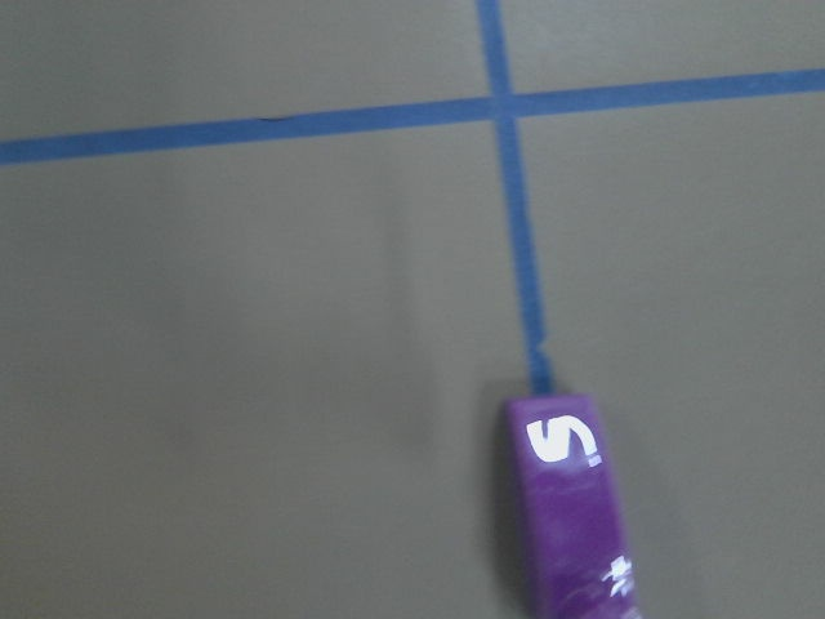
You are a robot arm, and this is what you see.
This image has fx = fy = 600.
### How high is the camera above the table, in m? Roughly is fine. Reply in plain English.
The lens's height over the table is 0.24 m.

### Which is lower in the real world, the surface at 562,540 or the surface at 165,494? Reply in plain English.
The one that's lower is the surface at 165,494.

